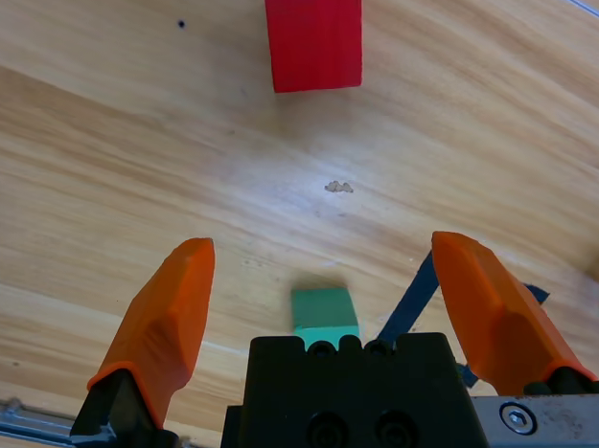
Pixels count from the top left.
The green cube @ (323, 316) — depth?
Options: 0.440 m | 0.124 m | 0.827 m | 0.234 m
0.234 m
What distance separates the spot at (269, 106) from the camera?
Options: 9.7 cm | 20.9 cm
20.9 cm
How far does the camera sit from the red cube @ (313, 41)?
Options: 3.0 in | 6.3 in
6.3 in
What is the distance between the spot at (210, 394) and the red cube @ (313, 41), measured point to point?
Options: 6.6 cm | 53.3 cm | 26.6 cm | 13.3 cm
26.6 cm
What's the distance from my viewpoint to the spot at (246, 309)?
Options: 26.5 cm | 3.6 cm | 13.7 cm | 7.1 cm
26.5 cm
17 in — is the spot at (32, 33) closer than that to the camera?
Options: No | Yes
Yes
